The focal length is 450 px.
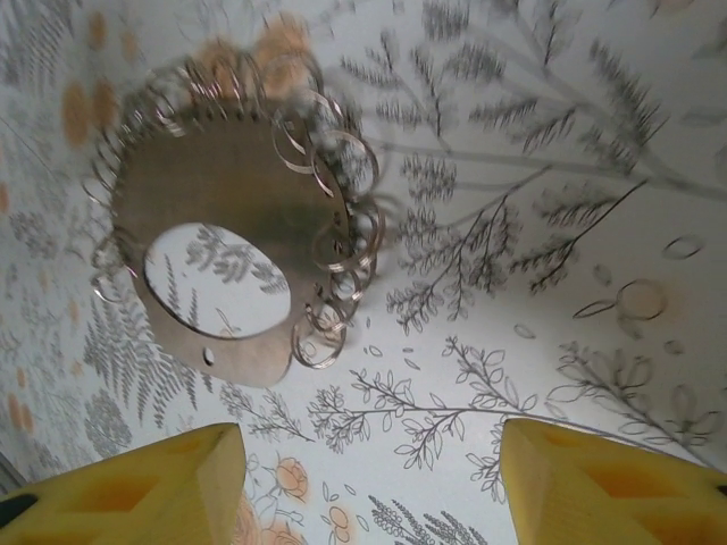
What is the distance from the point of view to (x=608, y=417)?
105 millimetres

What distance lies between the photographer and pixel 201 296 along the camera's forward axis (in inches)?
8.10

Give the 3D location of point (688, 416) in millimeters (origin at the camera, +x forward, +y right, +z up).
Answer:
(95, 70, -31)

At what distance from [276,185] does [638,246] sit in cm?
11.7

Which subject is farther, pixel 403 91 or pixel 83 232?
pixel 83 232

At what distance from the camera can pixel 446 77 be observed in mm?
121

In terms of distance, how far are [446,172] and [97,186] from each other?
9.11 inches

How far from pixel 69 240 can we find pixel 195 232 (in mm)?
155

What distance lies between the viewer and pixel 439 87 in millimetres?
122

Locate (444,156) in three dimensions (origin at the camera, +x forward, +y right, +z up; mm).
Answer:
(124, 22, 32)

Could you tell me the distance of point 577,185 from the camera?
0.340ft

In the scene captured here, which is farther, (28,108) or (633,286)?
(28,108)

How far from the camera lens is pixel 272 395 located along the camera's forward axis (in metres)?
0.182

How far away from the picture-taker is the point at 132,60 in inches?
8.73

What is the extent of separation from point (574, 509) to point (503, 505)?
0.070 meters

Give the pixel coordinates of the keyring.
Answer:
(216,193)

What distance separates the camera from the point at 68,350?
1.058 feet

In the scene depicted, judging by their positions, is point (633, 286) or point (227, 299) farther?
point (227, 299)
